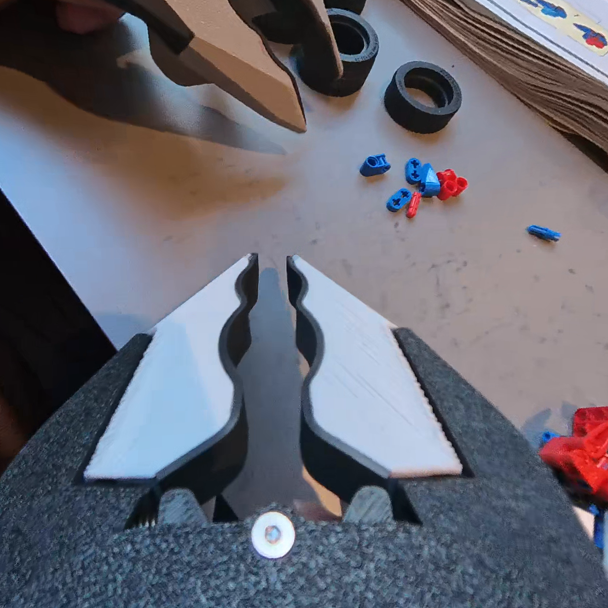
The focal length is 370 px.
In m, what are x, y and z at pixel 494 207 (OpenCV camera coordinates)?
(0.106, -0.056, 0.220)

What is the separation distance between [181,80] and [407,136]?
0.424 ft

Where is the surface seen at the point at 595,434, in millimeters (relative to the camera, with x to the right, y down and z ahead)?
(113, 51, 157)

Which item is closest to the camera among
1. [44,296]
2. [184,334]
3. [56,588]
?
[56,588]

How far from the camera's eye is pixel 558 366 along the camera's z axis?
0.19 m

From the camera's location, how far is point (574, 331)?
204mm

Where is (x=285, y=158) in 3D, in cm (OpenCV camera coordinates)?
(-1.1, -7.8, 19.5)

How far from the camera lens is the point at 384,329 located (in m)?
0.10

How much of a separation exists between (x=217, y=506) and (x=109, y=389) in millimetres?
87

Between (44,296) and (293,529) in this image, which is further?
(44,296)

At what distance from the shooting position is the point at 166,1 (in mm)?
119

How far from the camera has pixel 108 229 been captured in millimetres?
159

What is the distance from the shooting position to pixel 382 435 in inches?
2.83

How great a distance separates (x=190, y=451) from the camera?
0.215 feet

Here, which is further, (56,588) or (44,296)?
(44,296)

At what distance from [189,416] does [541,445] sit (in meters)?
0.17

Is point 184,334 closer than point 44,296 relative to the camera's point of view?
Yes

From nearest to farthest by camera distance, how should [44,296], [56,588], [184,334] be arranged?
[56,588]
[184,334]
[44,296]

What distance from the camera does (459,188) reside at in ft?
0.69

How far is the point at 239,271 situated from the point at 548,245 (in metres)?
0.19

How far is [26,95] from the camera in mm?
169

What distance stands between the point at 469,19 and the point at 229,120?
17.8cm

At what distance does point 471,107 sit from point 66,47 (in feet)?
0.78
